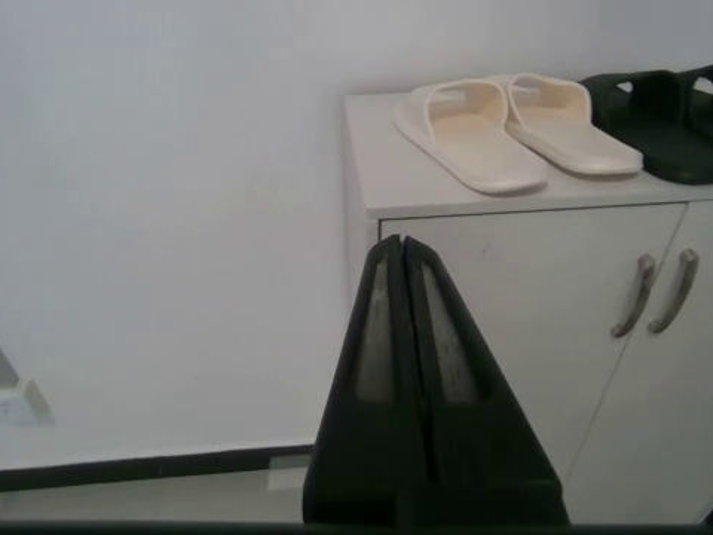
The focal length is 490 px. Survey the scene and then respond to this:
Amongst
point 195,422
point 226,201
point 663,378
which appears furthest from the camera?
point 195,422

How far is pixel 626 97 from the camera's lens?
39.9 centimetres

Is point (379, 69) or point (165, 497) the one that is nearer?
point (379, 69)

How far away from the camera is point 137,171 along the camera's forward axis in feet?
1.669

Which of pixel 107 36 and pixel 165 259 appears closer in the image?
pixel 107 36

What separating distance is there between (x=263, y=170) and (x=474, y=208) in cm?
29.4

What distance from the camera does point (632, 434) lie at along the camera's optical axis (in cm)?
47.8

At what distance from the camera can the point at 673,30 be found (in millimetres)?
497

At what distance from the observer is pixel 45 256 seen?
55.1 centimetres

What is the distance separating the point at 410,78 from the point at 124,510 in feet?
2.498

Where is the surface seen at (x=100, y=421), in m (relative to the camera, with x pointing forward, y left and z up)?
(0.711, 0.381, -0.228)

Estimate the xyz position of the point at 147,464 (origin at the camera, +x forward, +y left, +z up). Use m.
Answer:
(0.765, 0.335, -0.314)

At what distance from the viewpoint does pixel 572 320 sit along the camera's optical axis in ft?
1.208

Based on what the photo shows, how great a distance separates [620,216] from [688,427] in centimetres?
30.1

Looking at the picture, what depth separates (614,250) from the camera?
0.333 metres

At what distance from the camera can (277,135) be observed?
0.506 m

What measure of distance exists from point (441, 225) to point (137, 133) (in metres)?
0.350

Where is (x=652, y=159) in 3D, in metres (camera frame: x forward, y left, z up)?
(0.325, -0.202, 0.074)

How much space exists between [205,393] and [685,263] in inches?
23.94

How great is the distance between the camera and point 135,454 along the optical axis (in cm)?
75.9

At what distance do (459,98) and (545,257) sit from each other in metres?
0.135

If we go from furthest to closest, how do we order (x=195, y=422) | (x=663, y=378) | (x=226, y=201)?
1. (x=195, y=422)
2. (x=226, y=201)
3. (x=663, y=378)
